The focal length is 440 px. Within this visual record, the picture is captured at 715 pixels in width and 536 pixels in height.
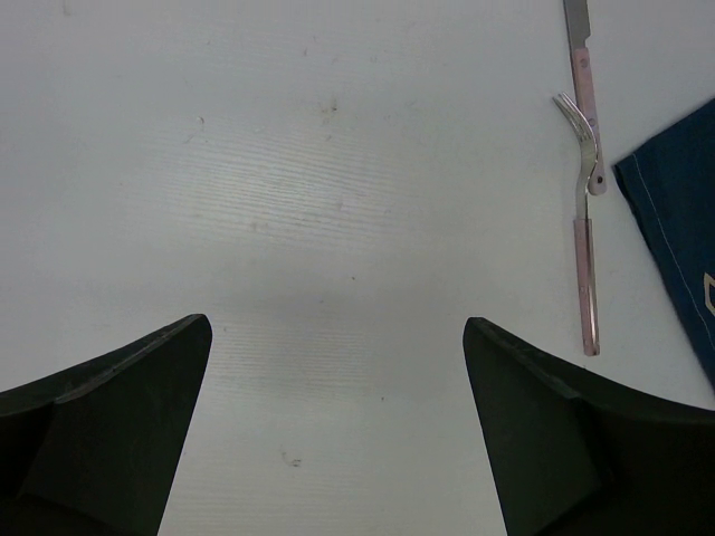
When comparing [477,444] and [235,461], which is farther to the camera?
[477,444]

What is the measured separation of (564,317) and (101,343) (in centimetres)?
36.2

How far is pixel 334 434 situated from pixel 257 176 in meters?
0.207

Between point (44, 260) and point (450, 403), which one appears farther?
point (450, 403)

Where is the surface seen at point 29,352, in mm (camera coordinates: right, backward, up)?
(-232, -309, -55)

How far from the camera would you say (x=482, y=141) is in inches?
13.31

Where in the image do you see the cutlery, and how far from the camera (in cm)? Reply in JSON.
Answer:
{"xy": [587, 223], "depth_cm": 35.5}

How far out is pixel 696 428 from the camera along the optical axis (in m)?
0.050

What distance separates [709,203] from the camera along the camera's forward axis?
364mm

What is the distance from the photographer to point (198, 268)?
12.55 inches

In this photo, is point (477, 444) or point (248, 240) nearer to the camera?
point (248, 240)

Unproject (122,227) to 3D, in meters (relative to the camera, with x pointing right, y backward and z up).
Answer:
(-0.164, -0.309, 0.034)

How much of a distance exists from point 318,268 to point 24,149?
21.9 cm

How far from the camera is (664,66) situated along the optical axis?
35.2 centimetres

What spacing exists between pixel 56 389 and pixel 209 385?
0.258m

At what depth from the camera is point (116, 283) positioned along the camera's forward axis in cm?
31.2

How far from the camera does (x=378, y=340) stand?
1.121 ft

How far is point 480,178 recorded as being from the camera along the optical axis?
0.341 metres
